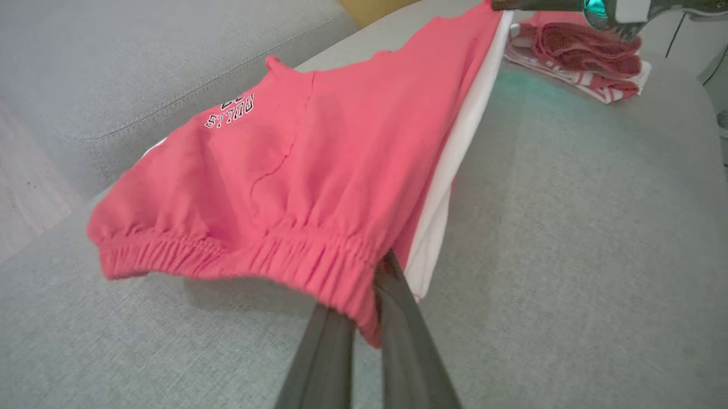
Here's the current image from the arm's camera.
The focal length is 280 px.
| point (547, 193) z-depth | 20.6 centimetres. |
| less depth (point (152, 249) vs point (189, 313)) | Point (152, 249). |
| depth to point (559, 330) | 15.4 centimetres. |
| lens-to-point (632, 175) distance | 22.9 centimetres. |
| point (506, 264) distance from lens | 17.4 centimetres. |
